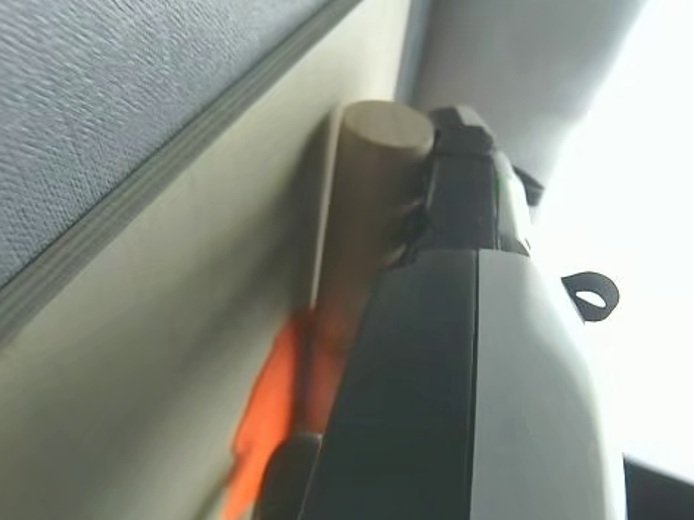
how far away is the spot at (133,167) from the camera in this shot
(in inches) 3.2 inches.
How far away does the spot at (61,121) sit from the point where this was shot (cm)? 6.5 centimeters.
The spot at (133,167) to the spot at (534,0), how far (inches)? 8.2 inches.
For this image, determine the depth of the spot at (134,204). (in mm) 79 millimeters.
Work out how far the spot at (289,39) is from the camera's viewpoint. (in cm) 11.7 centimeters.
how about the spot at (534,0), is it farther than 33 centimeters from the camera No.
